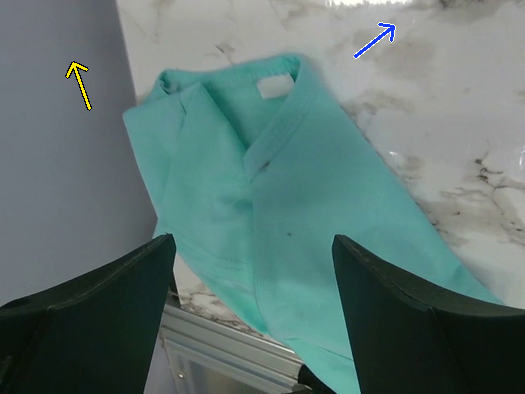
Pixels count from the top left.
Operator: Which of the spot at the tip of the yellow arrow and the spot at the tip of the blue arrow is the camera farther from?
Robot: The spot at the tip of the yellow arrow
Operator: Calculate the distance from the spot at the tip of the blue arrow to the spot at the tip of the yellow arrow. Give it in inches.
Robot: 9.0 in
